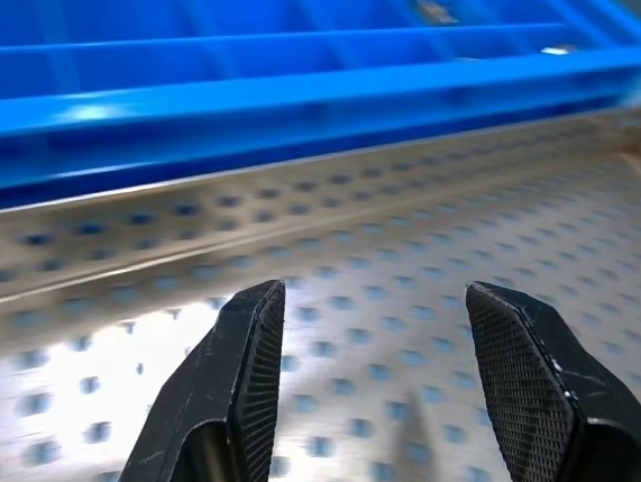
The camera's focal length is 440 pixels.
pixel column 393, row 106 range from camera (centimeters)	17.0
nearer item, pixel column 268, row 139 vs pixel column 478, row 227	pixel column 268, row 139
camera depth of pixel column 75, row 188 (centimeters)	13.6
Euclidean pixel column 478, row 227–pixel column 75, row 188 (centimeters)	16.2
